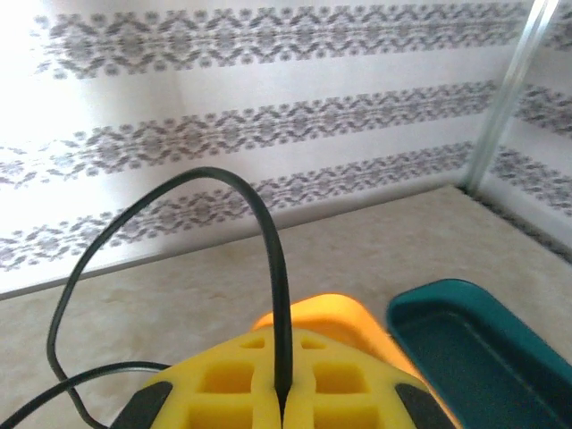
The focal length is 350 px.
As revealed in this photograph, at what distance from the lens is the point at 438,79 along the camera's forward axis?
25.54 inches

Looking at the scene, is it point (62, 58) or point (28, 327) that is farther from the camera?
point (28, 327)

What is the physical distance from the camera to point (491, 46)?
65.0cm

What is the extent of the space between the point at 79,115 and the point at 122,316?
28.5cm

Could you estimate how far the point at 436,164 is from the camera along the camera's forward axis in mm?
781

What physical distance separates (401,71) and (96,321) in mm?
634

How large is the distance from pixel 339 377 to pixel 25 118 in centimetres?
50.9

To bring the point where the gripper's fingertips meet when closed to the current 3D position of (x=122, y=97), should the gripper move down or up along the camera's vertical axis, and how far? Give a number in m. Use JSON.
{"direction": "up", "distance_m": 0.192}

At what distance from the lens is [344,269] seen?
0.597 m

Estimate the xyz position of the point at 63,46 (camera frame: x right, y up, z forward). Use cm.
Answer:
(-25.3, 20.0, 40.7)

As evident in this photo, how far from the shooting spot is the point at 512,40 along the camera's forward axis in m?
0.660

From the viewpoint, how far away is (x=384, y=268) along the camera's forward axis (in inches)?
23.68

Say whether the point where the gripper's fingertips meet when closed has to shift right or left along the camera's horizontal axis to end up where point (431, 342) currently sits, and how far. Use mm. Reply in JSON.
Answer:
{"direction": "right", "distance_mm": 209}

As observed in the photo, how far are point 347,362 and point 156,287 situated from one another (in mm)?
534

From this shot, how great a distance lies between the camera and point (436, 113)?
69.7 cm

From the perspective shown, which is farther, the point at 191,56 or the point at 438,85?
the point at 438,85

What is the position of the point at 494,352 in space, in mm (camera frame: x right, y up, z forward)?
(290, -183, 470)

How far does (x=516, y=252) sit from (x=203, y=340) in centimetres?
57.3

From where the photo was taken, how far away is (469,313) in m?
0.502

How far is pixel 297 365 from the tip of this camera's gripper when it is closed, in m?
0.024

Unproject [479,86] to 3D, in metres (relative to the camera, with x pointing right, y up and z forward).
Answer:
(0.399, 0.263, 0.697)

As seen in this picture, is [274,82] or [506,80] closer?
[274,82]

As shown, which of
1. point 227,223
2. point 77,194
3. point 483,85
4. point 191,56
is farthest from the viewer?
point 483,85

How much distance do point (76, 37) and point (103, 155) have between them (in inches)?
5.96

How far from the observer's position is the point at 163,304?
531 millimetres

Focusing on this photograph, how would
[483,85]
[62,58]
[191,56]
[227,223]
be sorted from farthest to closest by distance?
[483,85] > [227,223] > [191,56] > [62,58]

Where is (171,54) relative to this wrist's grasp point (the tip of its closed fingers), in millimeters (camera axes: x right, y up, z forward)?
(-143, 248, 362)
